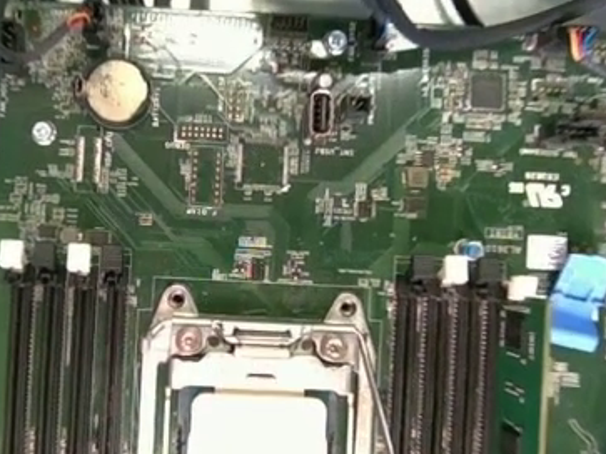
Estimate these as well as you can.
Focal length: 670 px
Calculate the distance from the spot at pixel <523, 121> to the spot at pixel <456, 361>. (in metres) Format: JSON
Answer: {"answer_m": 0.083}
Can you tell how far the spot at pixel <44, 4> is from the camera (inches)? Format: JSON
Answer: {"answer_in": 8.3}
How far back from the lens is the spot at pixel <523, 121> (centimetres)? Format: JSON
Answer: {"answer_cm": 23.2}
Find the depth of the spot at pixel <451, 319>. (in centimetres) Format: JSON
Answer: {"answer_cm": 22.2}
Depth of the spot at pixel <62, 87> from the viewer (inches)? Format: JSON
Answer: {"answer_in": 8.3}
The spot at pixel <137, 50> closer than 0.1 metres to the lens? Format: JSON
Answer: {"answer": false}
